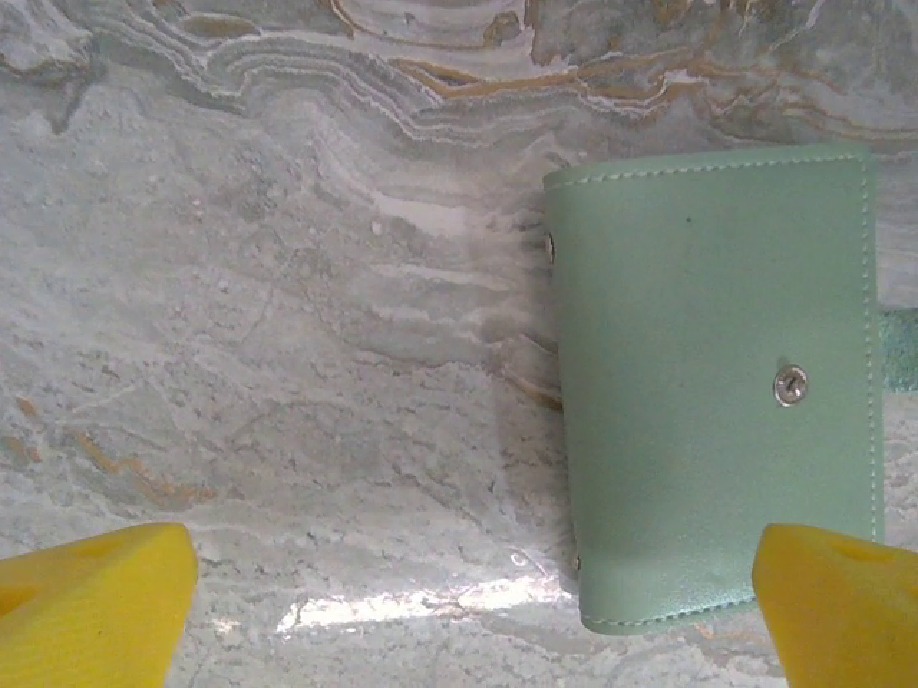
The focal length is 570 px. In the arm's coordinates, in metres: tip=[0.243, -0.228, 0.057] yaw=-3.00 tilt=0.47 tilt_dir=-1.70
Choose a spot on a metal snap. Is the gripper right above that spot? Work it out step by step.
Metal snap: pixel (788, 384)
Where the gripper would land: (449, 489)
Error right in the image ~ 0.075 m
Error up in the image ~ 0.026 m
Image right, in the arm's axes = (cos(yaw), sin(yaw)) = (cos(-3.00), sin(-3.00)) = (-0.990, -0.141)
Image up, in the arm's axes = (-sin(yaw), cos(yaw)) = (0.141, -0.990)
Move = error right * image right + error up * image up = 0.075 * (-0.990, -0.141) + 0.026 * (0.141, -0.990) = (-0.071, -0.036) m
Goal = tip + move = (0.243, -0.228) + (-0.071, -0.036) = (0.172, -0.264) m
Distance to move = sqrt((-0.071)**2 + (-0.036)**2) = 0.080 m
Lined up (within 0.02 m)? 0.080 >= 0.02, so no
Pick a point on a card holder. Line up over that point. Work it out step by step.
Card holder: pixel (710, 387)
Where the gripper would land: (449, 489)
Error right in the image ~ 0.056 m
Error up in the image ~ 0.025 m
Image right, in the arm's axes = (cos(yaw), sin(yaw)) = (cos(-3.00), sin(-3.00)) = (-0.990, -0.141)
Image up, in the arm's axes = (-sin(yaw), cos(yaw)) = (0.141, -0.990)
Move = error right * image right + error up * image up = 0.056 * (-0.990, -0.141) + 0.025 * (0.141, -0.990) = (-0.052, -0.033) m
Goal = tip + move = (0.243, -0.228) + (-0.052, -0.033) = (0.191, -0.261) m
Distance to move = sqrt((-0.052)**2 + (-0.033)**2) = 0.062 m
Already lined up (within 0.02 m)? 0.062 >= 0.02, so no
